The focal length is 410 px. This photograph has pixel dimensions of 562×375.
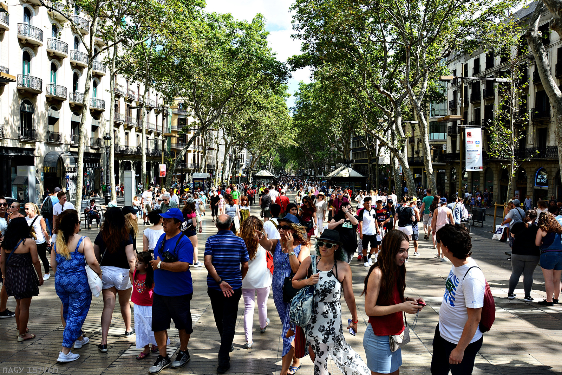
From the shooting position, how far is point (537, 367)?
176 inches

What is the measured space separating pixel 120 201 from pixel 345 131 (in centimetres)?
2213

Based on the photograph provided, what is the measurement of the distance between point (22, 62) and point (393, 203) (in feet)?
80.0

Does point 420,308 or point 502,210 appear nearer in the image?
point 420,308

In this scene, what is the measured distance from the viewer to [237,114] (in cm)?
3312

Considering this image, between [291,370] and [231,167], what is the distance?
129ft

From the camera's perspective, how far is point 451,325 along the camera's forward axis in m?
3.10

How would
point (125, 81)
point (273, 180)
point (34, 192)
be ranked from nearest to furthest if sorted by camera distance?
point (34, 192), point (125, 81), point (273, 180)

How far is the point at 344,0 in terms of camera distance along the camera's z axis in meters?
15.8

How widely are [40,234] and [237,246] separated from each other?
5264mm

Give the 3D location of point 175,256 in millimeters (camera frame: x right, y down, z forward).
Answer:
(-1097, 719, 4250)

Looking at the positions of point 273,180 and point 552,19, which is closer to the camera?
point 552,19

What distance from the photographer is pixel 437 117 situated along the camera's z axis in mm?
41969

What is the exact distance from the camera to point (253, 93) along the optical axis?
91.6 feet

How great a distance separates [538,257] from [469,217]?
797 inches

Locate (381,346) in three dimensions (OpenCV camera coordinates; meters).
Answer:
(0.77, 1.21, 3.13)

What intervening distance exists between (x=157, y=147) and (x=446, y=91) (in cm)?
3284

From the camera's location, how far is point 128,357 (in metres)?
4.66

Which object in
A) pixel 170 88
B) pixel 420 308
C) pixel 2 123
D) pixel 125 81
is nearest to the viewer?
pixel 420 308

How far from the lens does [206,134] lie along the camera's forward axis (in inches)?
1332

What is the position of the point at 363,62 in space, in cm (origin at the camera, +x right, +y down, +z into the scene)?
(367, -559, 1828)

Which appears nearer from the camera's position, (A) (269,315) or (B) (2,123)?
(A) (269,315)

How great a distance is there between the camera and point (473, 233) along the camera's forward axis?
17750 mm
